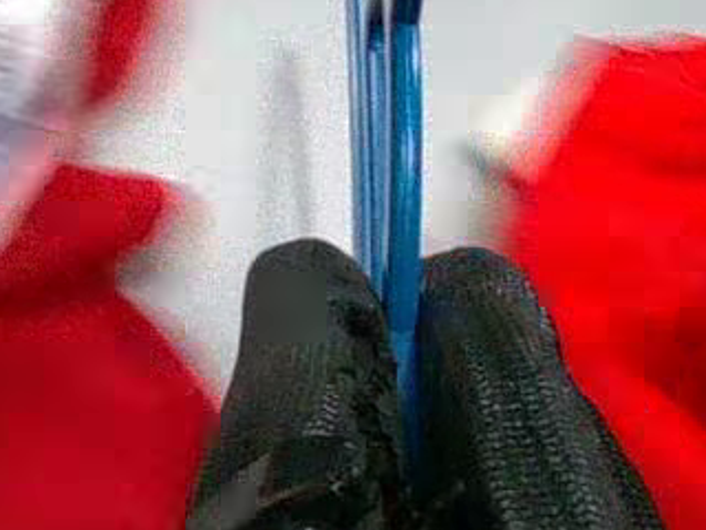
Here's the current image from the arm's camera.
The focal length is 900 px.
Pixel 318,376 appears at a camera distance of 6.8 cm.
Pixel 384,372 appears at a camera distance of 7.2 cm.
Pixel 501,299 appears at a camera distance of 7.9 cm.
